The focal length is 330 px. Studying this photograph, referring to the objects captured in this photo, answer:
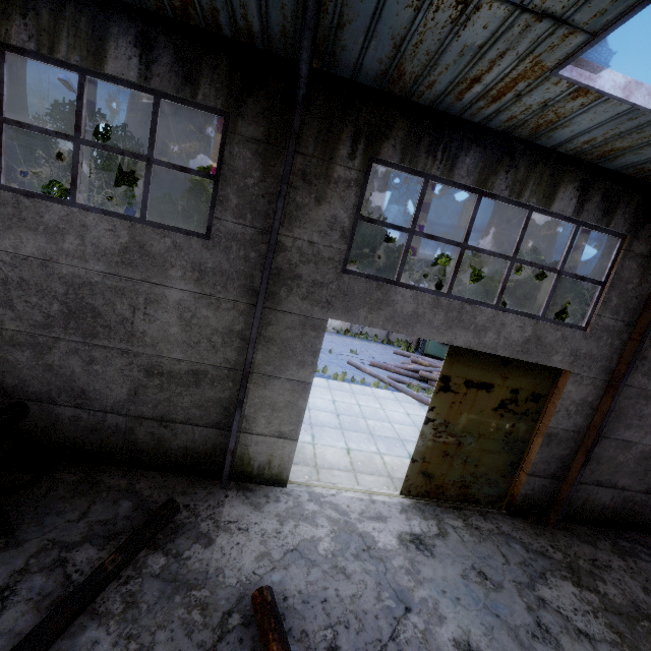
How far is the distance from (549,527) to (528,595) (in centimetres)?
269

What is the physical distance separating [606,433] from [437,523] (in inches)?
182

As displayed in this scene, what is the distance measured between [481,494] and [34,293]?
10.4 meters

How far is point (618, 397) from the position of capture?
723 cm

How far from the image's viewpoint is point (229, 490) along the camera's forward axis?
6672 mm

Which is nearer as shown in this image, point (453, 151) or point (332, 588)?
point (332, 588)

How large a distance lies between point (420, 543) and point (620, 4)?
8364mm

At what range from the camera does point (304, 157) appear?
5.58 meters

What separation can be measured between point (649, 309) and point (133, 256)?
10.3m

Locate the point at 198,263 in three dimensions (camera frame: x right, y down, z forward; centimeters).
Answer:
(-226, -110, 580)

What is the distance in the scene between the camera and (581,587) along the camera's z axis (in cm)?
646

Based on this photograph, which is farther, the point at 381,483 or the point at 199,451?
the point at 381,483

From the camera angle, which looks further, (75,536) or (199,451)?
(199,451)

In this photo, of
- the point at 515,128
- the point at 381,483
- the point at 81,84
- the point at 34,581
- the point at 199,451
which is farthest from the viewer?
the point at 381,483

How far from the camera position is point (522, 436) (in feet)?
25.5

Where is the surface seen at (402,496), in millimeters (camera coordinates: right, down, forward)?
(1829, 4081, 7750)

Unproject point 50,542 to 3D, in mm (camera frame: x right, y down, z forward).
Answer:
(-4118, 3250, 4871)

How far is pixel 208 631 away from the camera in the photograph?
4285 mm

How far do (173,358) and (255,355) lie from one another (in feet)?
5.03

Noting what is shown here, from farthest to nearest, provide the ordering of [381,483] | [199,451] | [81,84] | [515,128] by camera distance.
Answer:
[381,483] > [199,451] > [515,128] > [81,84]

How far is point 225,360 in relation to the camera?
6.29 metres

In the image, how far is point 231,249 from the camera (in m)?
5.80

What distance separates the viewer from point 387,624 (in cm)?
491
